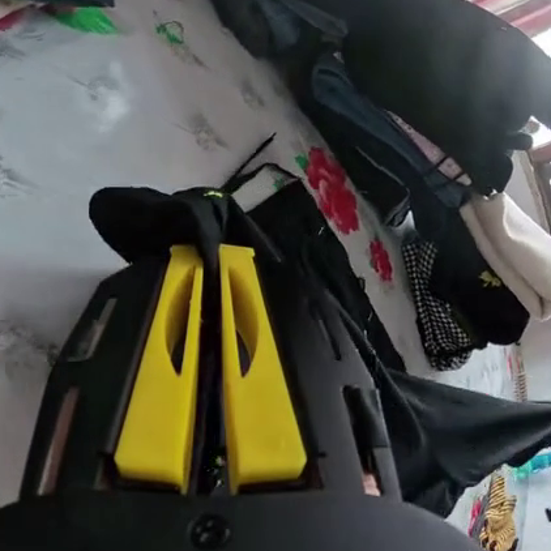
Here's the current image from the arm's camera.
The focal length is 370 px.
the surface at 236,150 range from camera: 444 millimeters
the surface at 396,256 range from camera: 777 millimeters
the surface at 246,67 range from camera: 519 millimeters
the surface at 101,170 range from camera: 287 millimeters
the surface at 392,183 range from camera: 681 millimeters
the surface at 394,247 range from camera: 786 millimeters
